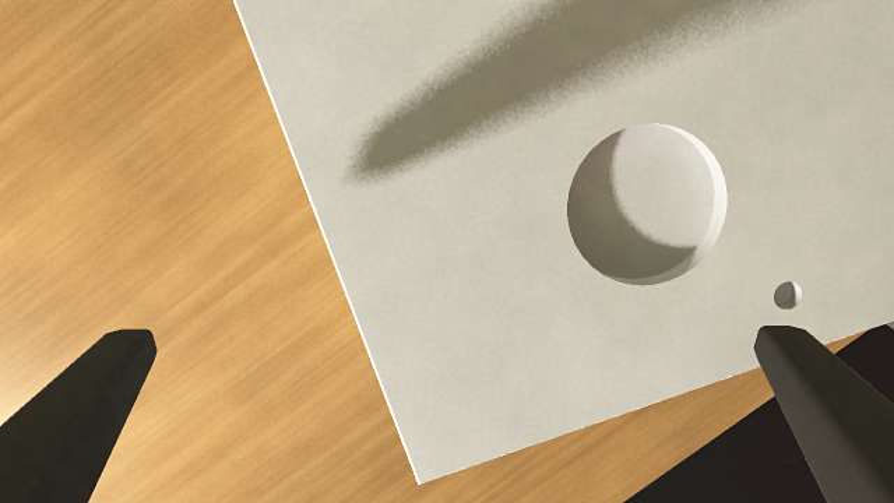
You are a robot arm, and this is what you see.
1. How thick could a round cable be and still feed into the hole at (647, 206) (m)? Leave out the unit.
0.029
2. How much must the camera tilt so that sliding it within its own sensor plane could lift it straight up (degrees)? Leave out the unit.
78
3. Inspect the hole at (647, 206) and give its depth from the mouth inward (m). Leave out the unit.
0.005
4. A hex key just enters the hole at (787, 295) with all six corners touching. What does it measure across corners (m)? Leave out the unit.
0.005
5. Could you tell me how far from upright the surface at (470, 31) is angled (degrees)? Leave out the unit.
90
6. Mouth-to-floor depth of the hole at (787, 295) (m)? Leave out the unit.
0.003
